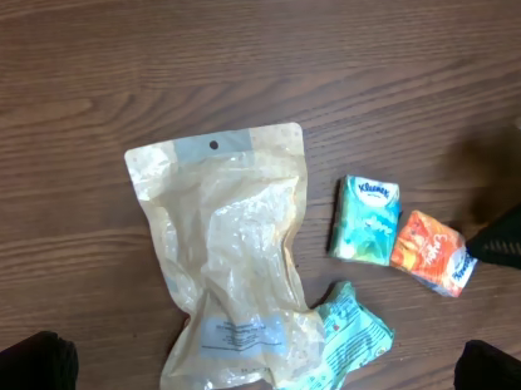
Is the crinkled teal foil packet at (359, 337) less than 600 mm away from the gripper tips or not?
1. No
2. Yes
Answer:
2
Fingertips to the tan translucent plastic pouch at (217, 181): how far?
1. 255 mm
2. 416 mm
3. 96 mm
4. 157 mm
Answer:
1
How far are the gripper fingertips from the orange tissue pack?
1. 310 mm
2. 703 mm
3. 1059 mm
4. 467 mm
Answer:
1
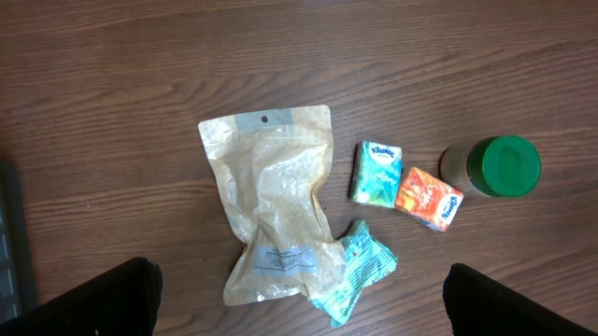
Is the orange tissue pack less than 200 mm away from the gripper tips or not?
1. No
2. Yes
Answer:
1
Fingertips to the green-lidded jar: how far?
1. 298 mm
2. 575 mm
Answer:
1
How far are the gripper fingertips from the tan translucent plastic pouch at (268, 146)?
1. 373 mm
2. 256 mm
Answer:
2
